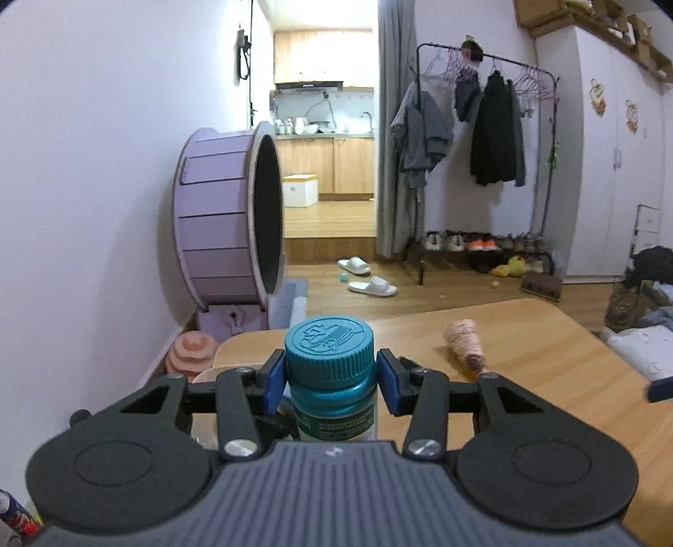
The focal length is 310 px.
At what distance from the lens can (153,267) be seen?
1002mm

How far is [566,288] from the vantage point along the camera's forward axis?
167.3cm

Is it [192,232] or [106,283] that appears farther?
[192,232]

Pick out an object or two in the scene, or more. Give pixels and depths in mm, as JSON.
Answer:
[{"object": "teal-capped bottle", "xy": [330, 370], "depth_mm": 119}]

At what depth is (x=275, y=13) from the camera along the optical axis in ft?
8.001

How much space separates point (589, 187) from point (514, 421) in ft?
7.149

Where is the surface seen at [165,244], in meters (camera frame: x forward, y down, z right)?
(1.090, -0.135, -0.648)

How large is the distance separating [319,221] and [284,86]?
1.943m

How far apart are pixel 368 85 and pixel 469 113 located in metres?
2.022

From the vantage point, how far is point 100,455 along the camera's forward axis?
1.86 inches

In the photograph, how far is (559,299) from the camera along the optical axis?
1.548 metres

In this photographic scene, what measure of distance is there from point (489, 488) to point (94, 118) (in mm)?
987

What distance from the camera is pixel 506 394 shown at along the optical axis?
79 mm

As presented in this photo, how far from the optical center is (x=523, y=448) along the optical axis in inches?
1.99

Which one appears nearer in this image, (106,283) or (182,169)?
(106,283)

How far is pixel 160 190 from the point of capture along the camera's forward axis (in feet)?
3.368

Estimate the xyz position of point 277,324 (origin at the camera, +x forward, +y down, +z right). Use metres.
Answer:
(1.347, 0.195, -0.239)

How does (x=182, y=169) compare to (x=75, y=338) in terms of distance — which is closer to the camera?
(x=75, y=338)
